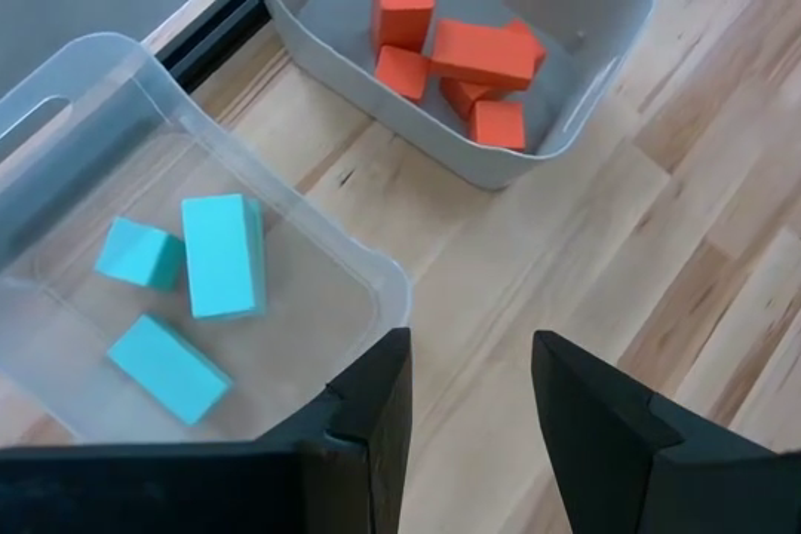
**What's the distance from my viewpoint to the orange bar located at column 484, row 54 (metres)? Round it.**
around 0.28 metres

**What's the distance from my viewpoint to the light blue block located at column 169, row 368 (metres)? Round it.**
around 0.26 metres

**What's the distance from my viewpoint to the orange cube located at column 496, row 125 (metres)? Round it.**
around 0.29 metres

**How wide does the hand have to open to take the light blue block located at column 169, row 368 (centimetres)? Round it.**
around 3 centimetres

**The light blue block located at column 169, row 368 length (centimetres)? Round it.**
around 6 centimetres

